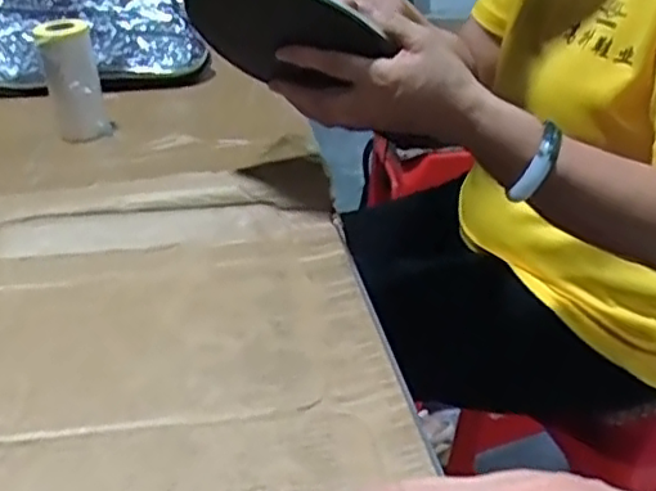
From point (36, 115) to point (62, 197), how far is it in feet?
0.609

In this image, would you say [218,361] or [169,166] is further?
[169,166]

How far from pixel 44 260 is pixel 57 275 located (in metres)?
0.025

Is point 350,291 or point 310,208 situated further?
point 310,208

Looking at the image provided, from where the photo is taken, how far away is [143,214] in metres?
0.611

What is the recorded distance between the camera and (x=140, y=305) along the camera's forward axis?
0.521 meters

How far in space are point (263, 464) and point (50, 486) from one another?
108mm

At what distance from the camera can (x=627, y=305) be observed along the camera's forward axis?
713mm

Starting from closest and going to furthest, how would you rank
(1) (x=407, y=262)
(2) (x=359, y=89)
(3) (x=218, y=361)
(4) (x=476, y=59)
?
1. (3) (x=218, y=361)
2. (2) (x=359, y=89)
3. (1) (x=407, y=262)
4. (4) (x=476, y=59)

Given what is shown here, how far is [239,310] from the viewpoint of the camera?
51.7 centimetres

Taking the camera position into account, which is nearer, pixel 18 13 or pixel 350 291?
pixel 350 291

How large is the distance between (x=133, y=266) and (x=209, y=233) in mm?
75

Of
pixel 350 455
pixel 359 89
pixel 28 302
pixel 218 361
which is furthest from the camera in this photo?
pixel 359 89

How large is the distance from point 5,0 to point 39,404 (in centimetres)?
67.4

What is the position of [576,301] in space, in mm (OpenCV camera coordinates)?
(238, 54, 726)

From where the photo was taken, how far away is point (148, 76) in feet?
2.787

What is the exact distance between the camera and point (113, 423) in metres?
0.427

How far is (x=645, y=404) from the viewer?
77.1 centimetres

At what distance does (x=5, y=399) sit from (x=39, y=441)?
0.047 m

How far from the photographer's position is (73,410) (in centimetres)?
43.3

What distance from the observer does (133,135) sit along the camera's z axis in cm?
72.5

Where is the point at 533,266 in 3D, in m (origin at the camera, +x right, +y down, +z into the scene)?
(0.203, 0.021, 0.750)

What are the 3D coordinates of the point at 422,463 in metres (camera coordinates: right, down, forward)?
(0.049, 0.114, 0.396)
